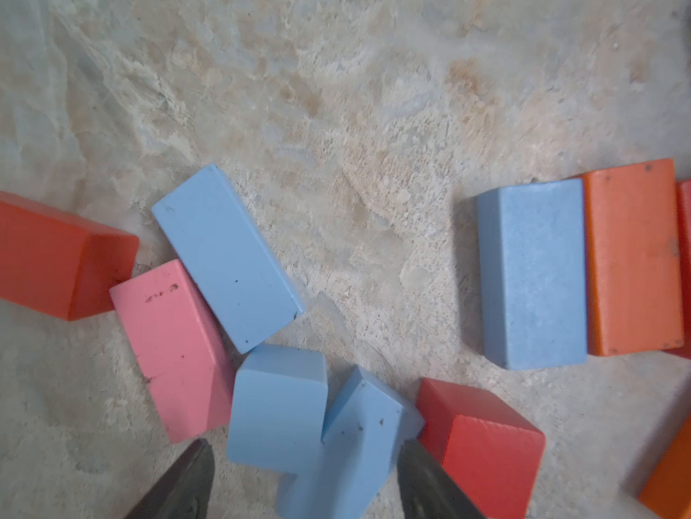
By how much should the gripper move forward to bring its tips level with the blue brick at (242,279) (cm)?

~3 centimeters

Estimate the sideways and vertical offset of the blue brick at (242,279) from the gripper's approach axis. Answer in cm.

left by 2 centimeters, up by 4 centimeters

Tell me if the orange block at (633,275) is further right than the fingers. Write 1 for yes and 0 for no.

1

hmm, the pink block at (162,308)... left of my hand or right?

left

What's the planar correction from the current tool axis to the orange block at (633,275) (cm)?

right by 11 centimeters, up by 4 centimeters

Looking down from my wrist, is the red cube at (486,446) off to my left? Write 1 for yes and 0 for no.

0

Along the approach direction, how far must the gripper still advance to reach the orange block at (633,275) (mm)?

~30 millimeters

